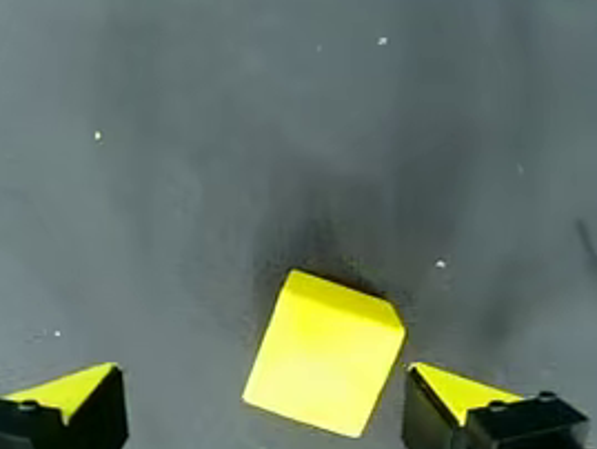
<question>Determine whether pixel (396,227) is positioned at a distance of less than 300 mm from the camera.</question>
<answer>Yes.</answer>
<question>Would you say pixel (316,316) or pixel (478,290) is farther from the camera?</question>
<answer>Of pixel (316,316) and pixel (478,290), the camera is farther from pixel (478,290).</answer>
<question>Depth reading at pixel (169,74)? Report lengths in mm. A rough figure will do.</question>
<answer>From where the picture was taken, pixel (169,74) is about 132 mm away.</answer>
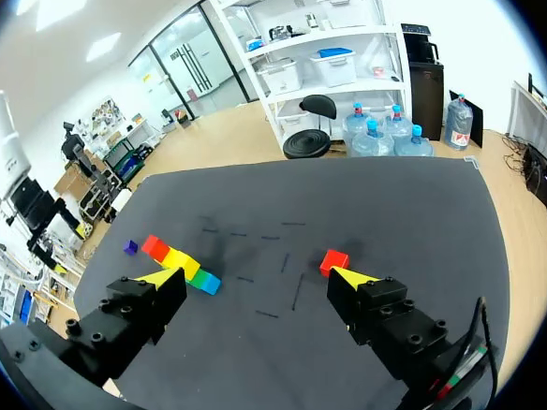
<question>Determine whether pixel (108,122) is positioned at a distance of less than 2000 mm from the camera.</question>
<answer>No.</answer>
<question>Would you say pixel (273,212) or pixel (218,35) is farther from the camera?</question>
<answer>Of pixel (273,212) and pixel (218,35), the camera is farther from pixel (218,35).</answer>
<question>Depth reading at pixel (305,339)? Report lengths in mm. A rough figure will do.</question>
<answer>From where the picture was taken, pixel (305,339) is about 215 mm away.</answer>
